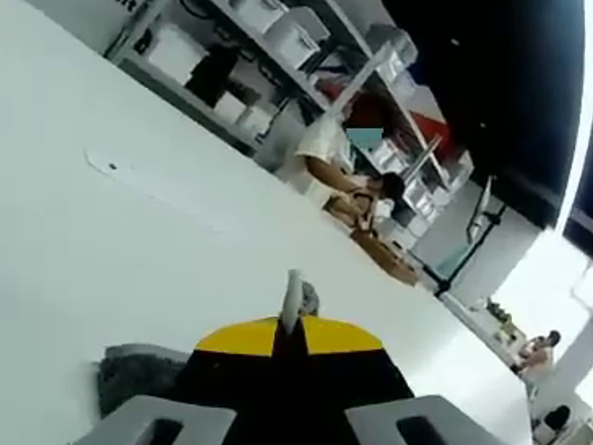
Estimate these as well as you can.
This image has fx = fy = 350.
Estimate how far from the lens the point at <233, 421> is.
Around 62 mm.
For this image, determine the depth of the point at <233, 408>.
Its depth is about 71 mm.
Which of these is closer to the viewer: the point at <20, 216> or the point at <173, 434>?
The point at <173, 434> sits closer.
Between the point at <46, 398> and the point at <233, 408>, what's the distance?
About 69 mm, straight-line.
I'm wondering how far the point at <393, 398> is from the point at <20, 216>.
~182 mm
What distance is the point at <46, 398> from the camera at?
80 mm, roughly.
